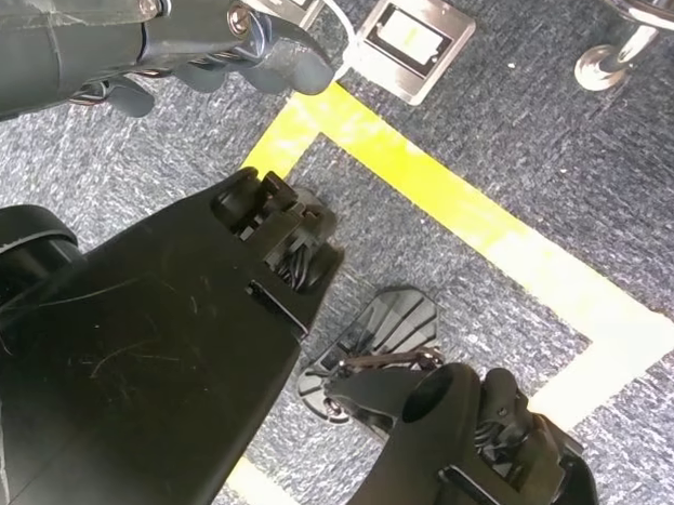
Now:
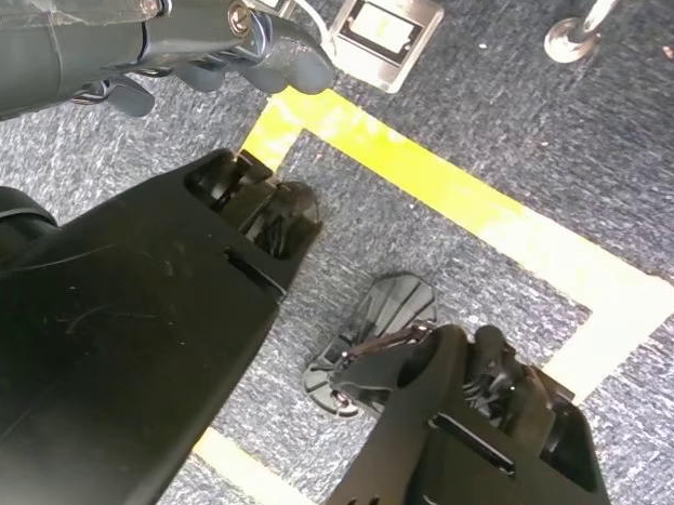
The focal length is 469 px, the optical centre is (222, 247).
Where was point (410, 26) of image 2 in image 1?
[439, 38]
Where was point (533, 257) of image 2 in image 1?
[539, 283]
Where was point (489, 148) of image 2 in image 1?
[506, 170]
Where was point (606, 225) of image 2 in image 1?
[615, 258]
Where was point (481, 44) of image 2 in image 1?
[510, 64]
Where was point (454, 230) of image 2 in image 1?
[463, 249]
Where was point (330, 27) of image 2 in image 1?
[358, 31]
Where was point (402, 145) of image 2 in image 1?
[419, 159]
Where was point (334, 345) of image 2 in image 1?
[332, 352]
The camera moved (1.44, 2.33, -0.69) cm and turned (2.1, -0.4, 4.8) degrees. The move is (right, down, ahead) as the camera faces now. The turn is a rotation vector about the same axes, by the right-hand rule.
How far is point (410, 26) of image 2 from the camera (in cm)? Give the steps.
Same point in image 1: (439, 38)
Lens distortion: small
Without the rotation = (439, 38) rotated by (-2.1, 0.4, -4.8) degrees = (422, 40)
Parallax in y = 40 − 26 = 14 px
Pixels from centre = 40 − 247 = -207 px
Depth = (focal length × move down − pixels from centre × move ahead) / parallax = (469 × 2.33 − (-207) × (-0.69)) / 14 = (1092.77 − 142.83) / 14 = 949.94 / 14 = 67.9 cm
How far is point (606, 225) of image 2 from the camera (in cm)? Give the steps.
Same point in image 1: (615, 258)
Lens distortion: small
Without the rotation = (615, 258) rotated by (-2.1, 0.4, -4.8) degrees = (621, 242)
Parallax in y = 242 − 225 = 17 px
Pixels from centre = 242 − 247 = -5 px
Depth = (focal length × move down − pixels from centre × move ahead) / parallax = (469 × 2.33 − (-5) × (-0.69)) / 17 = (1092.77 − 3.45) / 17 = 1089.32 / 17 = 64.1 cm
